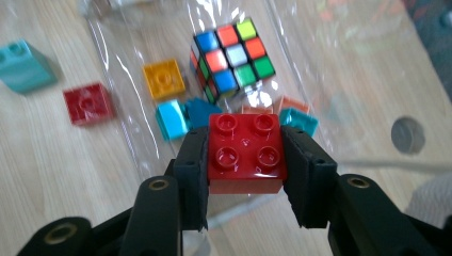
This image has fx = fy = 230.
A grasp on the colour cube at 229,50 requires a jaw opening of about 65 mm.
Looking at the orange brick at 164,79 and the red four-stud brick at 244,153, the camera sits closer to the red four-stud brick.
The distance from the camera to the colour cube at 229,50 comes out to 194 mm.
